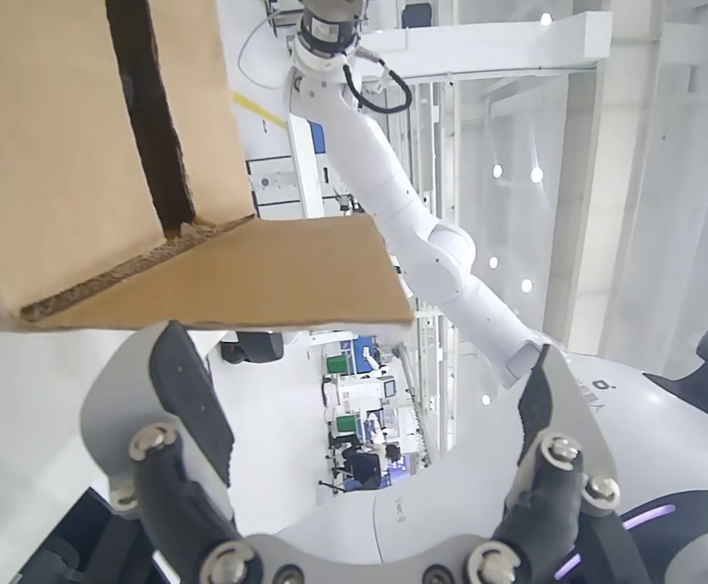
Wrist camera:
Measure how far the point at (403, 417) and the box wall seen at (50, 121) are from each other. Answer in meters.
Approximately 7.044 m
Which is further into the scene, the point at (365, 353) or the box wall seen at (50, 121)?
The point at (365, 353)
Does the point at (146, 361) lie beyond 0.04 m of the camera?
Yes
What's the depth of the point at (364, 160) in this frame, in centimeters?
Approximately 51.5 cm
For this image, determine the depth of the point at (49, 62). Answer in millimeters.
Approximately 132 mm
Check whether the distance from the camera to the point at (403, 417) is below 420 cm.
No
